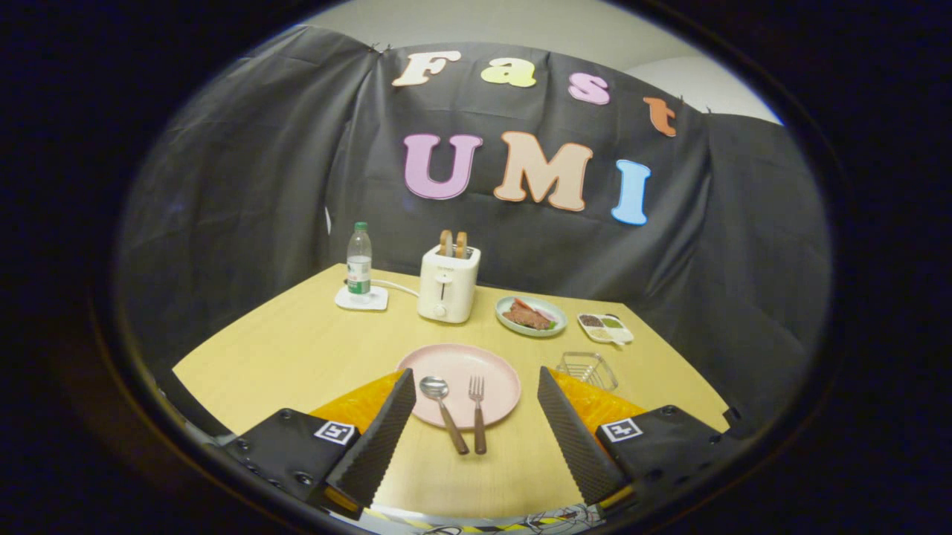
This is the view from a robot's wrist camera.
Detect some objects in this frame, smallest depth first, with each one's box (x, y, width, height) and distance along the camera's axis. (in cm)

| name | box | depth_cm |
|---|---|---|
| spoon | [419, 376, 50, 79] | 33.3 |
| fork | [469, 376, 17, 79] | 36.7 |
| pink plate | [397, 343, 124, 86] | 40.9 |
| metal wire rack | [556, 351, 62, 40] | 45.4 |
| white toaster | [417, 245, 63, 78] | 51.2 |
| plastic bottle | [347, 222, 25, 82] | 51.7 |
| plate of meat | [495, 296, 72, 41] | 58.4 |
| white square coaster | [335, 285, 53, 26] | 60.3 |
| white divided tray | [577, 314, 57, 30] | 62.6 |
| colorful letter | [494, 132, 99, 79] | 78.4 |
| colorful letter | [611, 160, 40, 65] | 81.5 |
| colorful letter | [404, 134, 78, 65] | 82.8 |

